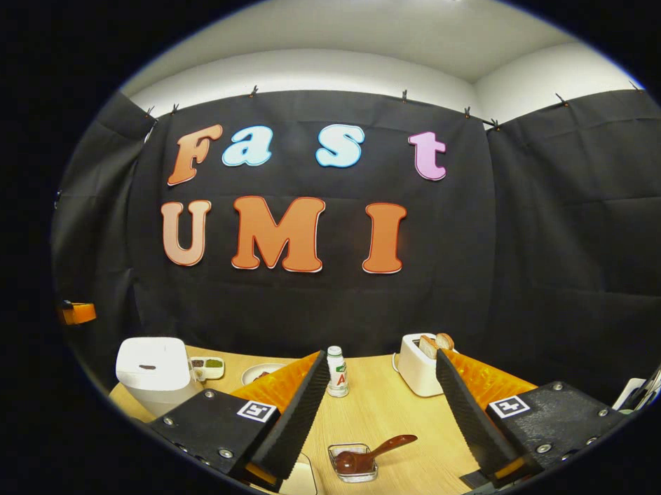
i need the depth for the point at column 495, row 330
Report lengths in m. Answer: approximately 0.734 m
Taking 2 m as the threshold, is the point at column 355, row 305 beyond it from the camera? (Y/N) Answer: N
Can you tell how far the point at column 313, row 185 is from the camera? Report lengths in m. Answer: approximately 0.843 m
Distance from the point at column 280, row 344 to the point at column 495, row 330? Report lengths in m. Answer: approximately 0.951 m
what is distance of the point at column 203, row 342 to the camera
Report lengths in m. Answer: approximately 0.833 m
